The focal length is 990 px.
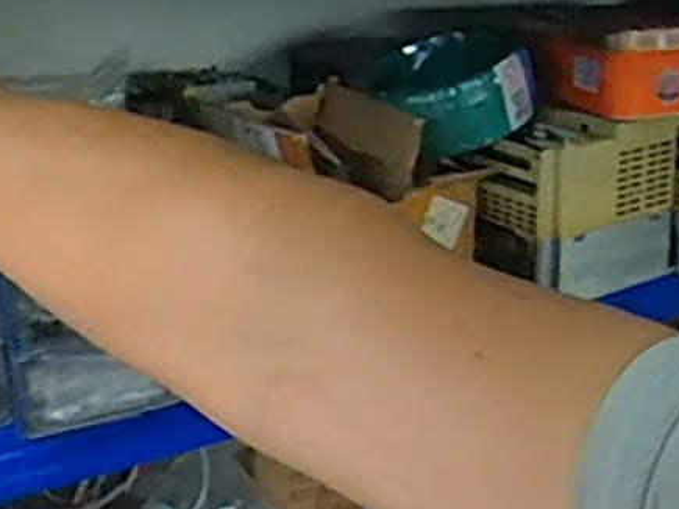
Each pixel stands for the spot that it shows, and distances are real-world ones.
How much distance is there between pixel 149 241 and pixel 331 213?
63 millimetres

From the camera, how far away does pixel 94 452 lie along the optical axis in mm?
623

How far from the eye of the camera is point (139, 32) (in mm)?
1130

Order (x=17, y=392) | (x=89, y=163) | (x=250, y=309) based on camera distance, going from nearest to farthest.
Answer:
(x=250, y=309), (x=89, y=163), (x=17, y=392)

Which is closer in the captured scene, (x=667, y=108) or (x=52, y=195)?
(x=52, y=195)

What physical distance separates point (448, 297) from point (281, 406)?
2.49 inches

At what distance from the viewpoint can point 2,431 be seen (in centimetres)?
60.2

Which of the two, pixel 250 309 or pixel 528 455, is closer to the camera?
pixel 528 455

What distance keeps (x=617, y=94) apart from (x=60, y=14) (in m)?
0.648

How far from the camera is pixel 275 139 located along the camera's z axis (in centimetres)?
64.7

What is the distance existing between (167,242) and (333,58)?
0.745 m

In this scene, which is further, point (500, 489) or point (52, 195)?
point (52, 195)

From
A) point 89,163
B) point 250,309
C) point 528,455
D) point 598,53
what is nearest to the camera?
point 528,455

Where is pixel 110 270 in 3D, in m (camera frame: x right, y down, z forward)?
(-0.077, 0.005, 0.338)

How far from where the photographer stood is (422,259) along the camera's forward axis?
0.971 ft

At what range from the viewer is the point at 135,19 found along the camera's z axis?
3.666 feet

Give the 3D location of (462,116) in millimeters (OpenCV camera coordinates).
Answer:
(94, -105, 752)

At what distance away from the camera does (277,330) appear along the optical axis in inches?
11.86

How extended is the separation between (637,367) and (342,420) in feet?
0.277

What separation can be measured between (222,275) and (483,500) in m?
0.106

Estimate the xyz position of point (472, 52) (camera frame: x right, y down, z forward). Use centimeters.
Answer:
(11.4, -17.3, 84.7)

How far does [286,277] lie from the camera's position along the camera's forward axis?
0.982ft

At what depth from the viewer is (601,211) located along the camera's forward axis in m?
0.755
